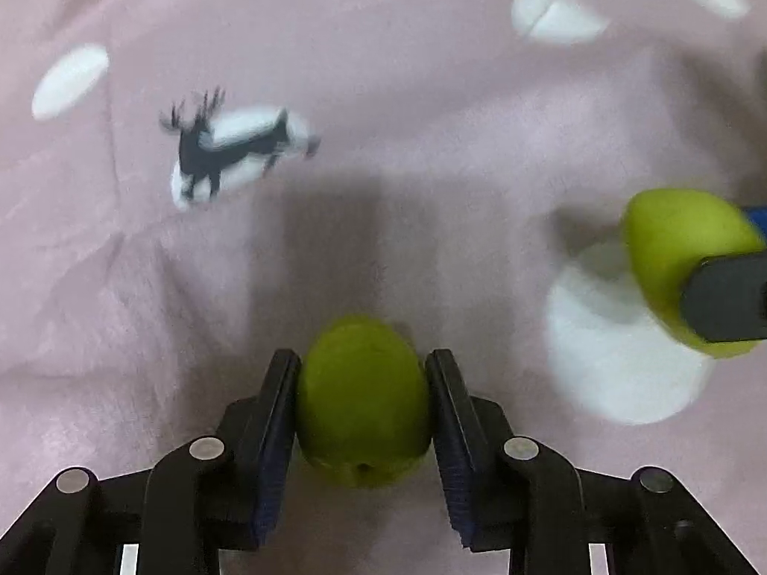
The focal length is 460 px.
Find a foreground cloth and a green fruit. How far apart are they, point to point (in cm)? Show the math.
Foreground cloth: pixel (262, 52), depth ≈ 24.4 cm
Green fruit: pixel (361, 385), depth ≈ 9.8 cm
Difference across the image ≈ 15.3 cm
Depth difference = 24.4 − 9.8 = 14.6 cm
Straight-line distance = √(difference across the image² + depth difference²) = √(15.3² + 14.6²) = 21.1 cm
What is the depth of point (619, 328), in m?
0.145
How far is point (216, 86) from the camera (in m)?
0.234
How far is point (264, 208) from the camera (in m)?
0.154
